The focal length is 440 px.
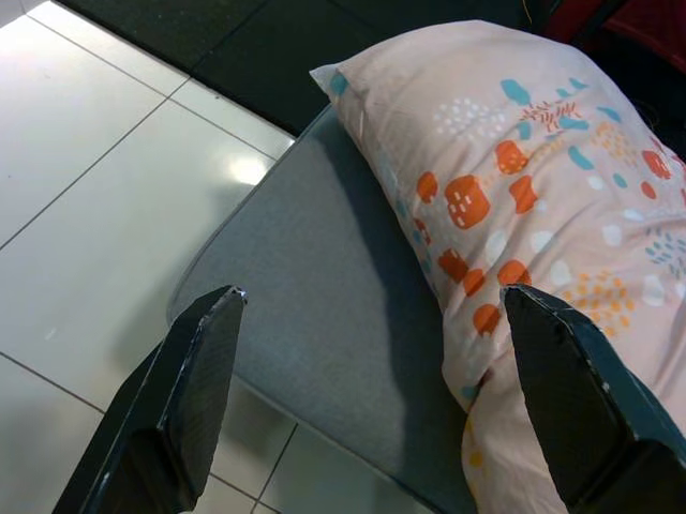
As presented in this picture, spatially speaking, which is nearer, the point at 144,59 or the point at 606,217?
the point at 606,217

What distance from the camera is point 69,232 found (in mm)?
776

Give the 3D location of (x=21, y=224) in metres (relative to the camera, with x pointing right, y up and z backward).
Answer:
(-0.566, 0.051, -0.760)

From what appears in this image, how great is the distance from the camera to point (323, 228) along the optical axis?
439 millimetres

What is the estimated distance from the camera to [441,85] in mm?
393

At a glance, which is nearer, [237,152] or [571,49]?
[571,49]

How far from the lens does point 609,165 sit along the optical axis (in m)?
0.33

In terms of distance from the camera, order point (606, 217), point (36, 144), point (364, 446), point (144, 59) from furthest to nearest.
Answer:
1. point (144, 59)
2. point (36, 144)
3. point (364, 446)
4. point (606, 217)

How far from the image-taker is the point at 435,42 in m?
0.43

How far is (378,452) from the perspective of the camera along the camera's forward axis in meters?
0.37

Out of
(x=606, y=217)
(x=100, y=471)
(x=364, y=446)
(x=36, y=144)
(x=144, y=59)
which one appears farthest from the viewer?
(x=144, y=59)

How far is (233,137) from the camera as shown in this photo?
99.0 centimetres

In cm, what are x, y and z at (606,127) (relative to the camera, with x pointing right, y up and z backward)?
(20.7, 10.1, -35.2)

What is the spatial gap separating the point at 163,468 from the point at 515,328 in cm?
8.1

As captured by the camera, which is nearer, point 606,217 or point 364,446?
point 606,217

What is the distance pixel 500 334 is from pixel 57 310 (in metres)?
0.71

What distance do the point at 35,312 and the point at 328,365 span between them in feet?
1.91

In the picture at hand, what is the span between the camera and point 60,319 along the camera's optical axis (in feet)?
2.32

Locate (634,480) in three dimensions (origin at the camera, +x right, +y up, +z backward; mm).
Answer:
(44, -35, -67)

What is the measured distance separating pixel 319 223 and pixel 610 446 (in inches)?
15.09

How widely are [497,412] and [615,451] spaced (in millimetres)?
256

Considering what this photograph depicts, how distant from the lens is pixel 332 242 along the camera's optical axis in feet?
1.42

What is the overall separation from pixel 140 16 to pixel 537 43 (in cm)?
102.9
